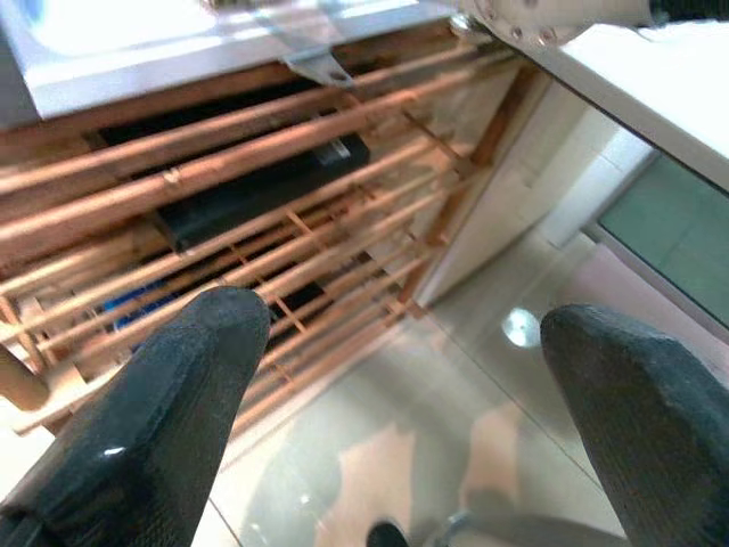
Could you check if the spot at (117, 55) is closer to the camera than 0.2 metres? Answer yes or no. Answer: No
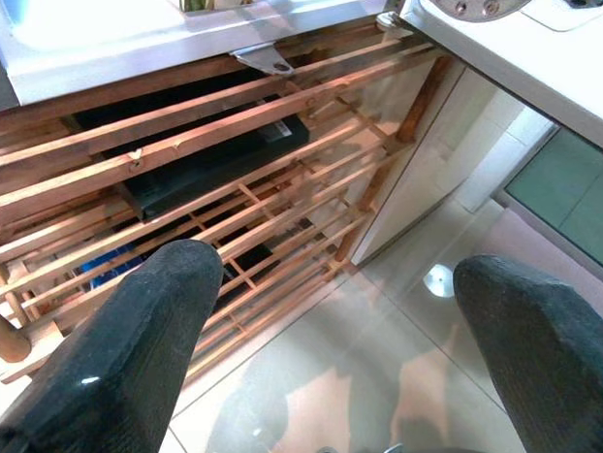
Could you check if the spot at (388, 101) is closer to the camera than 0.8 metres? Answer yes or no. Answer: Yes
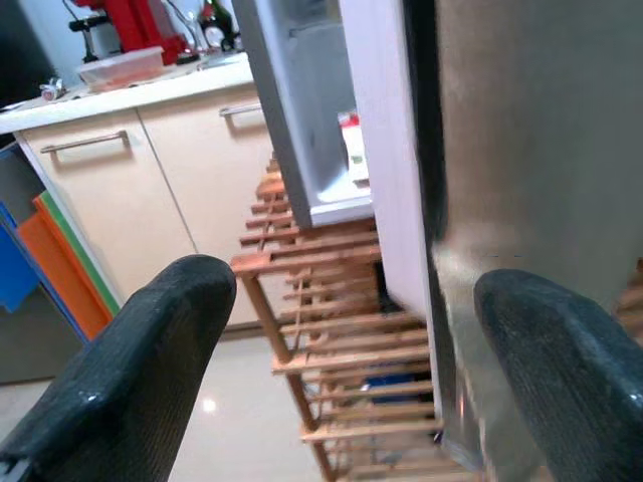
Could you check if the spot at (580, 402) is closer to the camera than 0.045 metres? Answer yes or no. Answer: No
